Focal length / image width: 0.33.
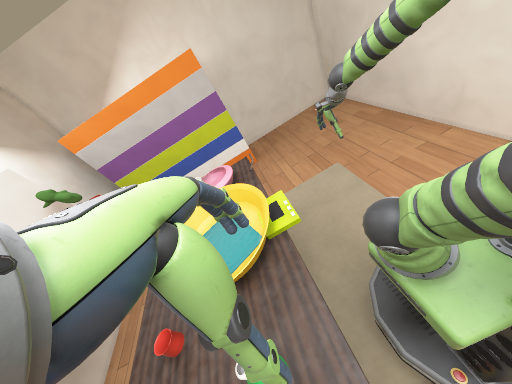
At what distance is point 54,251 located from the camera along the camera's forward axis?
4.5 centimetres

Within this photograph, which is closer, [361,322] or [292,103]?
[361,322]

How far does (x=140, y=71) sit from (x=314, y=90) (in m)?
2.764

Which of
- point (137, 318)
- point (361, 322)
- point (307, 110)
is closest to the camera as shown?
point (361, 322)

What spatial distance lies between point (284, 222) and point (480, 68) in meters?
1.954

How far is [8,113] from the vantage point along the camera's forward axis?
2.184 metres

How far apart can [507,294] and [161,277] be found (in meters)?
0.673

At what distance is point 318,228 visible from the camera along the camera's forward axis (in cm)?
171.3

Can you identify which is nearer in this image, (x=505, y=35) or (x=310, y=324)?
(x=310, y=324)

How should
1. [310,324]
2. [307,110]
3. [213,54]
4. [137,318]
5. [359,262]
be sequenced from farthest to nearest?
[307,110] → [213,54] → [137,318] → [359,262] → [310,324]

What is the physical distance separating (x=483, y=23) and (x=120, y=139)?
137.00 inches

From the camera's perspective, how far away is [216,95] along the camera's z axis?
7.616 feet

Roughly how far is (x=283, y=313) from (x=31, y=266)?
845 mm

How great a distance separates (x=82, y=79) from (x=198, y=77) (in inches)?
64.53

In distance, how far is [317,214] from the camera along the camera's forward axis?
5.966 feet

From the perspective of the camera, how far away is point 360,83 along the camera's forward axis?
2.579m

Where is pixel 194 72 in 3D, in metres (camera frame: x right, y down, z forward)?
(-0.715, -1.389, 2.129)

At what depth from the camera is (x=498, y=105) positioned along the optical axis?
4.645 ft

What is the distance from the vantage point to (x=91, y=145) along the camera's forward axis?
2270mm

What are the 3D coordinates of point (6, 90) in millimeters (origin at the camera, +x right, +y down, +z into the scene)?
(-3127, -1272, 2296)

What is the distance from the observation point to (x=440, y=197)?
249mm

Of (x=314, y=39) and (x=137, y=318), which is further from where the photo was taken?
(x=314, y=39)

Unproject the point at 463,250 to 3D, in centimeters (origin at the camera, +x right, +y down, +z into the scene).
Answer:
(52.3, 14.7, 46.2)
